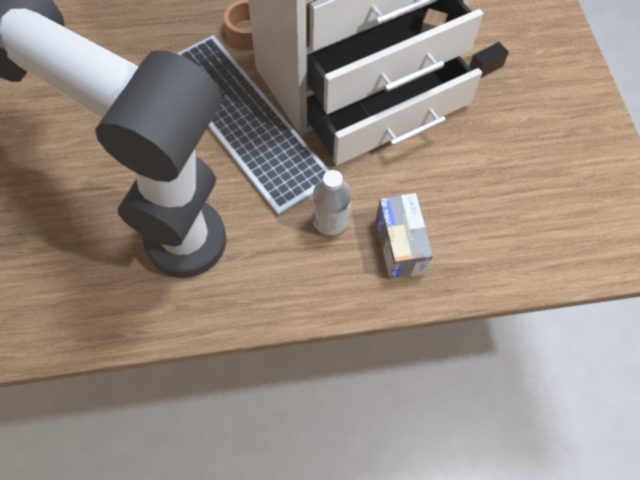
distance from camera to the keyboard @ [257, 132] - 4.0 ft.
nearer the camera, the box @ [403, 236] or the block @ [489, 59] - The box.
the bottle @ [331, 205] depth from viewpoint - 3.4 ft.
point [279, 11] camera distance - 3.3 ft.
